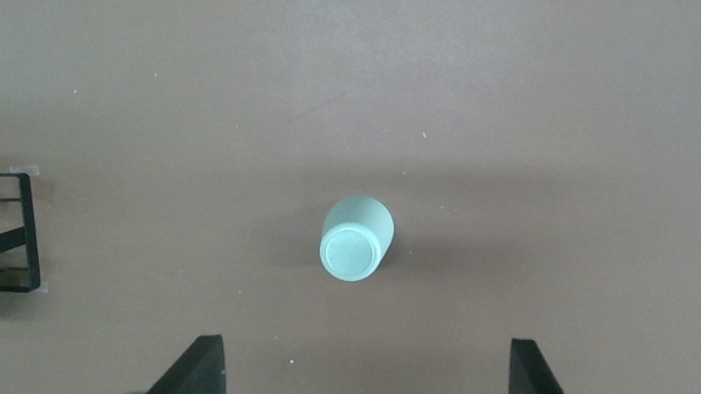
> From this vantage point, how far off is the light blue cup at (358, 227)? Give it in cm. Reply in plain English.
From where the picture was taken, the light blue cup at (358, 227) is about 44.8 centimetres away.
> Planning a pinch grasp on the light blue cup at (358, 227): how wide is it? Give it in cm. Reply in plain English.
From the image, the width of the light blue cup at (358, 227) is estimated at 6.1 centimetres.
